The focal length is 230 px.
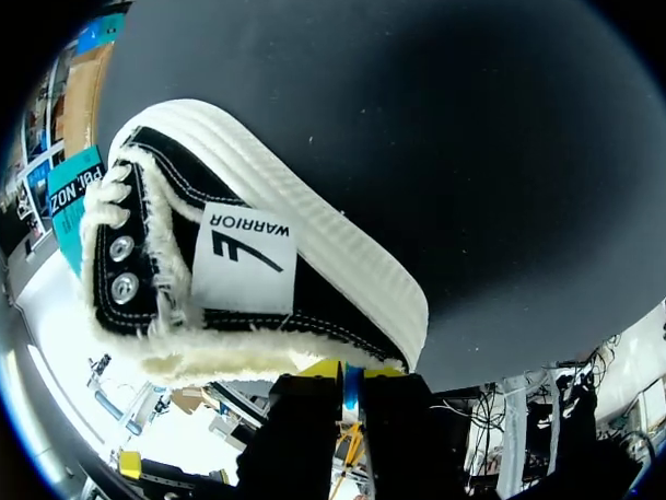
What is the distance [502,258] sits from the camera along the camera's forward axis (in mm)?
83

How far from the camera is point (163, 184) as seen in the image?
3.05 inches

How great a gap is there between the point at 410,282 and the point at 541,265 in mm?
68

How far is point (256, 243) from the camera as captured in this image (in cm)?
7.9

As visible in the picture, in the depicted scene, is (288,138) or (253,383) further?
(253,383)

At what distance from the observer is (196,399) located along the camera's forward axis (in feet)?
3.55

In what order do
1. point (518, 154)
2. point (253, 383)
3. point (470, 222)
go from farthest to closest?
point (253, 383)
point (470, 222)
point (518, 154)

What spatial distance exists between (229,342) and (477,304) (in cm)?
11.3

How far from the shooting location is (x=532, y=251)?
74 millimetres

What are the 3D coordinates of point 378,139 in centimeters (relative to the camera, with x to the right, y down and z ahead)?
(1.8, -4.5, 8.4)

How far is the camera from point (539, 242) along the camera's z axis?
70mm

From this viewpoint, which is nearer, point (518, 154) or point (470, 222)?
point (518, 154)

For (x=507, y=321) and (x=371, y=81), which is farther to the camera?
(x=507, y=321)

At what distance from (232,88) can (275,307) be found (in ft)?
0.39

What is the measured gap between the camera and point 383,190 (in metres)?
0.09

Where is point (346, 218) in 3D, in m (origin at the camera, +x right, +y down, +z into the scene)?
(0.006, -0.015, 0.108)

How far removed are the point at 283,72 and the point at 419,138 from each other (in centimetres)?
6.9

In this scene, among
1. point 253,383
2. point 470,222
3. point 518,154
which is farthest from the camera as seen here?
point 253,383

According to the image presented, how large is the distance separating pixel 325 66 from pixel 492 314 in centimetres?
14.5

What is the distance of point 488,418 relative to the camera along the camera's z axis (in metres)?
0.66

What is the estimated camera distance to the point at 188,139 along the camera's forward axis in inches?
3.38

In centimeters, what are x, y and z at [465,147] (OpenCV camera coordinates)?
(4.9, -4.0, 7.0)

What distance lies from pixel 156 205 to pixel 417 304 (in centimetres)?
12.4
